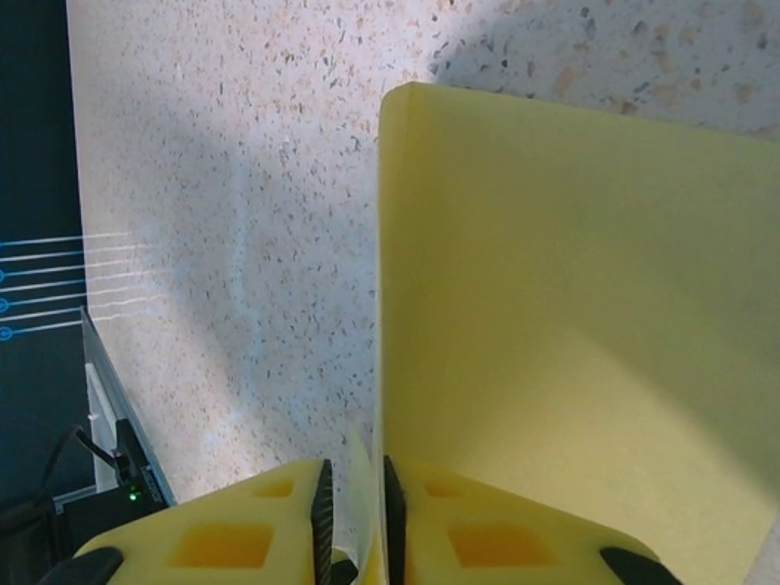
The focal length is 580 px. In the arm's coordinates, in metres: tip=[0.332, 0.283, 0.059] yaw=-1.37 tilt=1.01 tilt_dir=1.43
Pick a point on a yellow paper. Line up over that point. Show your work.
Yellow paper: at (600, 296)
Going straight down, the gripper lands at: (550, 415)
Offset right in the picture ≈ 0.010 m
Offset up in the picture ≈ 0.028 m
Picture right, in the arm's axes = (cos(yaw), sin(yaw)) = (cos(-1.37), sin(-1.37)) = (0.199, -0.980)
Picture up, in the arm's axes = (-sin(yaw), cos(yaw)) = (0.980, 0.199)
Move = offset right · picture right + offset up · picture up = 0.010 · (0.199, -0.980) + 0.028 · (0.980, 0.199) = (0.029, -0.004) m
New position = tip + move = (0.332, 0.283) + (0.029, -0.004) = (0.361, 0.279) m
Distance to move = √(0.029² + (-0.004)²) = 0.029 m
Lined up before the move (within 0.02 m)? 0.029 ≥ 0.02, so no
